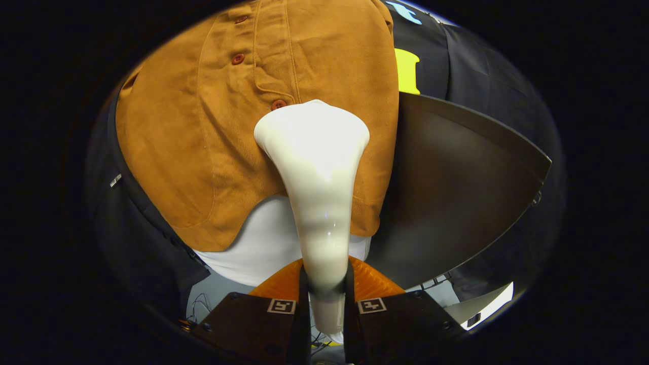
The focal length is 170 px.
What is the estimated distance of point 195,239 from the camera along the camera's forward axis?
185 millimetres

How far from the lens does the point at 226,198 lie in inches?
6.47

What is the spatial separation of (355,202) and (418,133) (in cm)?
11.7

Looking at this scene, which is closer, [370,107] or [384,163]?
[370,107]

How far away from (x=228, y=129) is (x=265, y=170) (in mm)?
63

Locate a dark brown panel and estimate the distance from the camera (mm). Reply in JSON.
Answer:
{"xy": [457, 187], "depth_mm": 101}

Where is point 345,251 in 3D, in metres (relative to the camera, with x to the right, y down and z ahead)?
(0.012, 0.052, 0.113)

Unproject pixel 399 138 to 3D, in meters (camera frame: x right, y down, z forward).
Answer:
(0.081, -0.066, 0.167)

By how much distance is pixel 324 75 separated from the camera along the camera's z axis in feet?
0.40

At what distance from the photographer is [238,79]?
104 millimetres

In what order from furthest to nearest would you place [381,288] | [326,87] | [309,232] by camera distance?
[326,87]
[309,232]
[381,288]

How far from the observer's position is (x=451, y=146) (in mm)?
98

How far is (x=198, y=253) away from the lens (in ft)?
0.67

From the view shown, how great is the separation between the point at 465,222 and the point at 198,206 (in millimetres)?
276

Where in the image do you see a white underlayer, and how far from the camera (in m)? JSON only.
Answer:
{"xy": [258, 243], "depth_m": 0.207}

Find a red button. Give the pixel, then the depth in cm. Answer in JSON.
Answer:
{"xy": [278, 105], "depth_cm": 13.1}

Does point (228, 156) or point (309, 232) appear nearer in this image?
point (309, 232)

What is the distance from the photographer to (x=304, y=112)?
0.13 metres

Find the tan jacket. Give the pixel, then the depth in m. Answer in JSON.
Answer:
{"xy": [213, 126], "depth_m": 0.122}

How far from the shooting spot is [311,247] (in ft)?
0.35

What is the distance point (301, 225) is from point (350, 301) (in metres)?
0.07

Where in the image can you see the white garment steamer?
[315,167]
